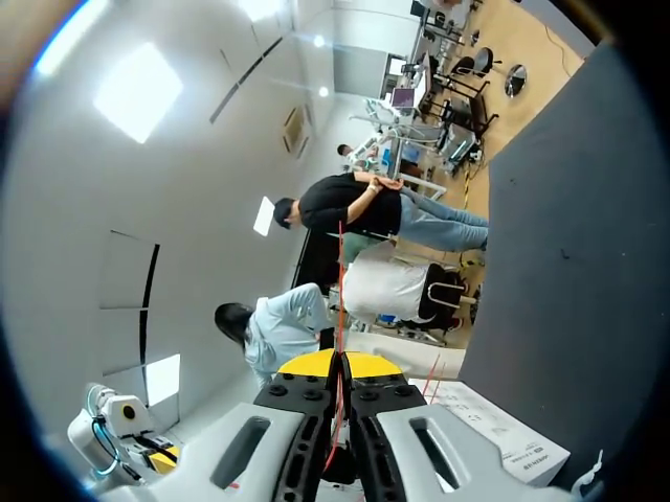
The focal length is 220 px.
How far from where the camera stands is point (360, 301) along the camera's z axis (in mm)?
1289

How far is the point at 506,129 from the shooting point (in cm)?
123.6

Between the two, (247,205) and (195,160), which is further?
(247,205)

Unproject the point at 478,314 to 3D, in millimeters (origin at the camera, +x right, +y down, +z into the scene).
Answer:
(256, 108, 341)

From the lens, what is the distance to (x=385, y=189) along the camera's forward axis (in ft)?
4.05

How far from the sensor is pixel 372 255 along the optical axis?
4.681ft

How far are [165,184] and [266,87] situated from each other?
6.059 feet

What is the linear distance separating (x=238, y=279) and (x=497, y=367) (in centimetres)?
349.7

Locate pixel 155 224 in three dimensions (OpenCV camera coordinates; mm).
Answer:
(-1557, -265, 1359)

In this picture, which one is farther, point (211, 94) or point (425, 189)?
point (425, 189)

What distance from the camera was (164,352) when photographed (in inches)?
65.28

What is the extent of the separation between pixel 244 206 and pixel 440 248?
257.2cm

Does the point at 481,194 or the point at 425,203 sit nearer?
the point at 425,203

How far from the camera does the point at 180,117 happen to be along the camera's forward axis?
1189 mm

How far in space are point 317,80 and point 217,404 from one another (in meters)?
6.27

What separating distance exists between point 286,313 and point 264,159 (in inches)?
107.56

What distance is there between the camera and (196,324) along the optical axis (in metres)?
2.26

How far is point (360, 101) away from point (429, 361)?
227.31 inches

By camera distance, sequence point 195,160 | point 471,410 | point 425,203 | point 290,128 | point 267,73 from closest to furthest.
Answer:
point 471,410 → point 425,203 → point 195,160 → point 267,73 → point 290,128

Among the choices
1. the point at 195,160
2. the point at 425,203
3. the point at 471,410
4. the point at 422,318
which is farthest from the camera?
the point at 195,160

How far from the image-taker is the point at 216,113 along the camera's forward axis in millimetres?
1579

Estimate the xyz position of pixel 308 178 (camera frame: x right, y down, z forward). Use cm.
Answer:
(-71.5, -171.3, 464.2)

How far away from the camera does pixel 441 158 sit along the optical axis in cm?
262.5
